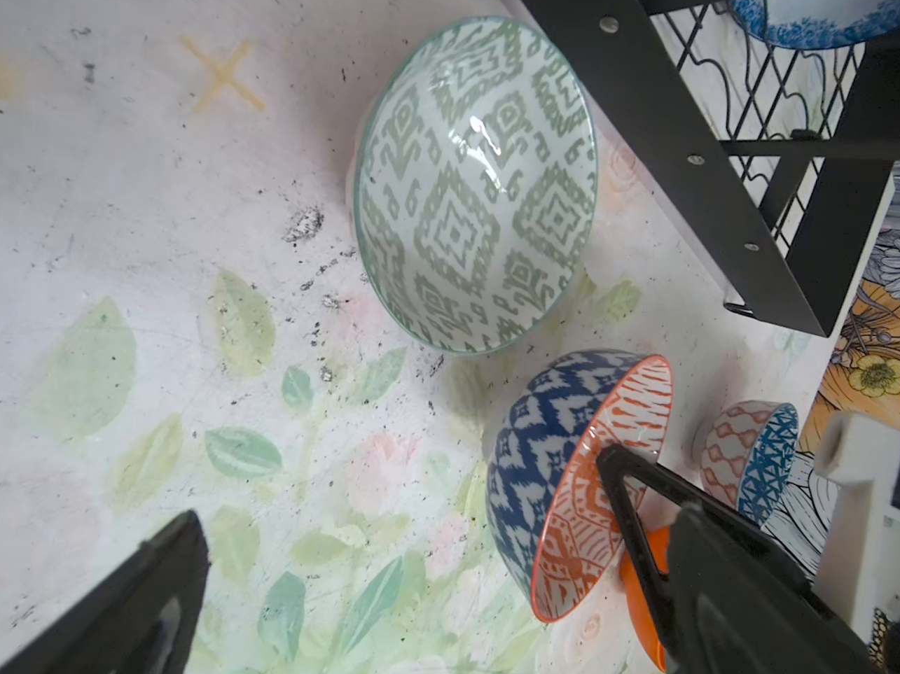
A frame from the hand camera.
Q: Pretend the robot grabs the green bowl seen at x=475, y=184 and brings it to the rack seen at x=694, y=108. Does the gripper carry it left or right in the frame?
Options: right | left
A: right
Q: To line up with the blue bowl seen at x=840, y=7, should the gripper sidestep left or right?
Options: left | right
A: right
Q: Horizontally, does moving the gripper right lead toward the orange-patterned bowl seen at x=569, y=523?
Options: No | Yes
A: Yes
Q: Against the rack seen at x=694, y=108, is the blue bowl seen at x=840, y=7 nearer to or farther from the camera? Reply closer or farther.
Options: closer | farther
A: farther
